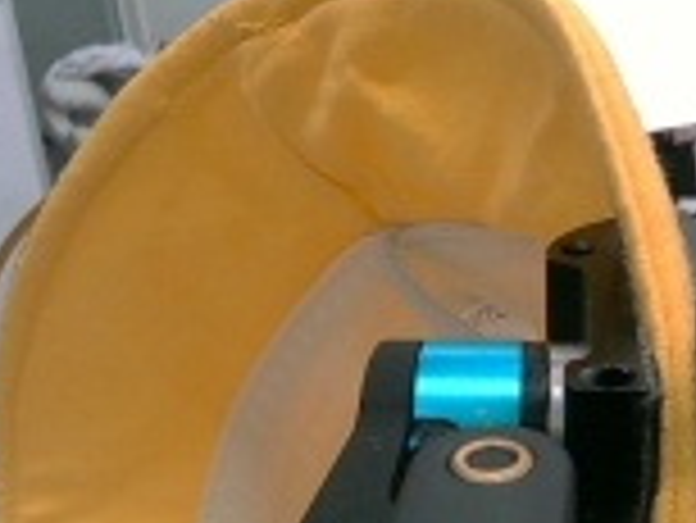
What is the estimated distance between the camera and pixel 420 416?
86 millimetres

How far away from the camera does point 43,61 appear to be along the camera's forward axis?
352.9 centimetres

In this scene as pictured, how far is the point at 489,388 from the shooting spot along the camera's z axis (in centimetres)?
8.5

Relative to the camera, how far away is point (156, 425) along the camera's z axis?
0.723 feet

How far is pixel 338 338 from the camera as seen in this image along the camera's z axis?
218 millimetres

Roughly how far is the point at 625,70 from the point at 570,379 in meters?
1.747

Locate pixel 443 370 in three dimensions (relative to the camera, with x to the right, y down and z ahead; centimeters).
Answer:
(0.9, 1.0, 8.7)

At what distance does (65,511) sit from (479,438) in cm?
16.4

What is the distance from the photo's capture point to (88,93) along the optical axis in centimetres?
298.8

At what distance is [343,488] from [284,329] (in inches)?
5.65

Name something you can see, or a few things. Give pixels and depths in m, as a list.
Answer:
- brim [670, 475]: 0.080 m

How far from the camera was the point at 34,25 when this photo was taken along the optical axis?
3.509m

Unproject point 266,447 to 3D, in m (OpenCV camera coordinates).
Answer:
(-0.017, 0.040, 0.220)

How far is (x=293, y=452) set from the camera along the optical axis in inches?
8.61

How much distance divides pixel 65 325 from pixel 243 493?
5.1 cm
